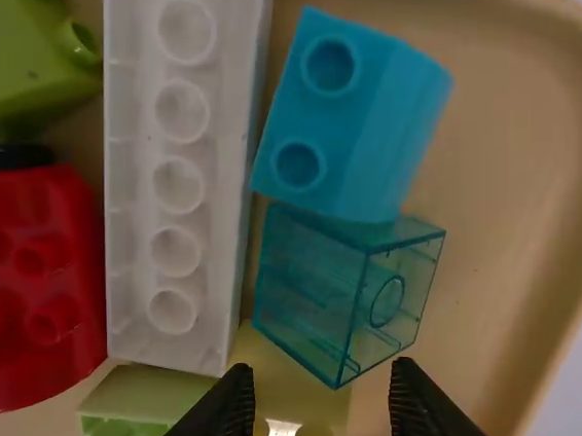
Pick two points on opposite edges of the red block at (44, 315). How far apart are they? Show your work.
Physical size ≈ 5.7 cm
Edges: (44, 167), (44, 399)
Size in pixels = 399 − 167 = 232 px
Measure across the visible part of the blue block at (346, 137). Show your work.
Physical size ≈ 3.1 cm
Edges: (320, 213), (382, 34)
Size in pixels = √((382 − 320)² + (213 − 34)²) = 189 px
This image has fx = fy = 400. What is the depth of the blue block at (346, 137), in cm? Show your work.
Depth = focal length × physical size ÷ size in pixels = 400 × 3.1 ÷ 189 = 6.6 cm
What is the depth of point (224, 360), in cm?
10.2
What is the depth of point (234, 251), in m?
0.091
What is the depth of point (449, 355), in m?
0.111
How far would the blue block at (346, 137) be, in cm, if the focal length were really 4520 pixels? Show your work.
Depth = focal length × physical size ÷ size in pixels = 4520 × 3.1 ÷ 189 = 74.1 cm
